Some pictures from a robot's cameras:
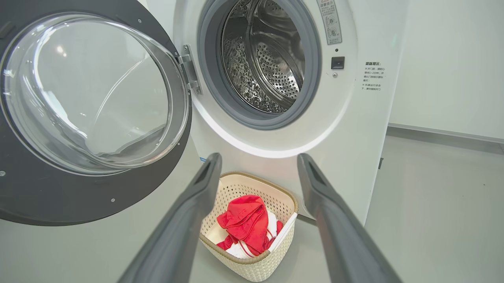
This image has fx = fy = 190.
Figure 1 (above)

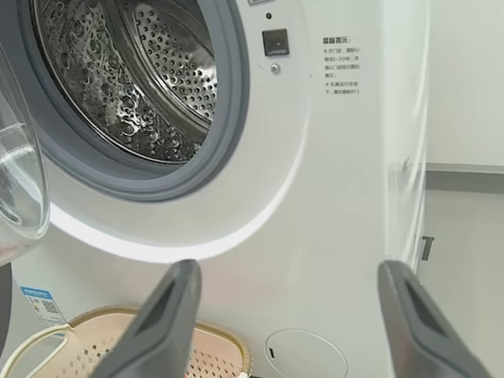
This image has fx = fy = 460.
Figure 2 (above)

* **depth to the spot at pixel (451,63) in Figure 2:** 980 mm.
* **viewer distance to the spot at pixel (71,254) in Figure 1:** 667 mm.
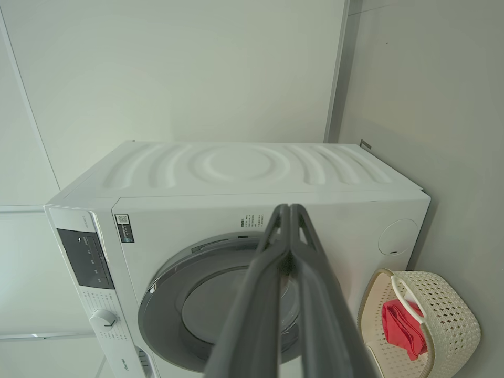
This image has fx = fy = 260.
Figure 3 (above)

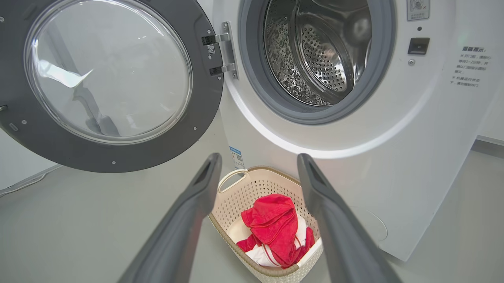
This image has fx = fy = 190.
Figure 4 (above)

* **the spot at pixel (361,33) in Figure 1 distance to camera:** 297 mm.
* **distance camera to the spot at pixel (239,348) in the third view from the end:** 539 mm.
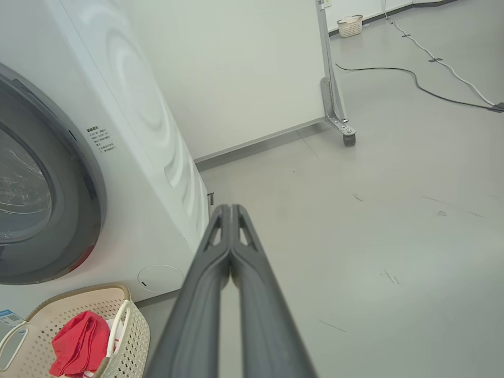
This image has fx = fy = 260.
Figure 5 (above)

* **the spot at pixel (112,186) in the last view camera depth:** 472 mm.
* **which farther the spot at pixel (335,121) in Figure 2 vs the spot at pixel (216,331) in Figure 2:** The spot at pixel (216,331) in Figure 2.
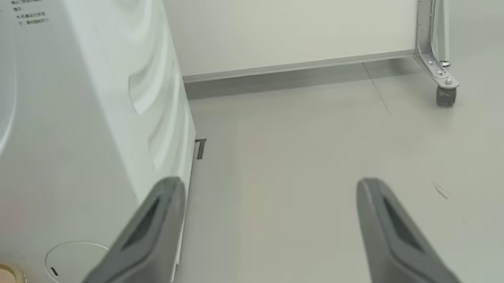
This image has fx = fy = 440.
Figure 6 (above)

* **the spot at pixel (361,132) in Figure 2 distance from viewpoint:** 421 mm.
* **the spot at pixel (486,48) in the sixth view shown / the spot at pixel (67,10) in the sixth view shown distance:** 1220 mm.
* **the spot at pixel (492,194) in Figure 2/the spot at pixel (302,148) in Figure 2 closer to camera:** The spot at pixel (302,148) in Figure 2.
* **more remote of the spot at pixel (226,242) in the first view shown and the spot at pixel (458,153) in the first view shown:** The spot at pixel (458,153) in the first view shown.
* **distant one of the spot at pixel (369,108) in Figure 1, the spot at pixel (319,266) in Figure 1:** The spot at pixel (319,266) in Figure 1.
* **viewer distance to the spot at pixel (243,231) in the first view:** 518 mm.
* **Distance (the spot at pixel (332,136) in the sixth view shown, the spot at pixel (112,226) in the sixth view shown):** 589 mm.
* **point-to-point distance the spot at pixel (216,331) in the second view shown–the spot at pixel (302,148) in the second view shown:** 268 mm.
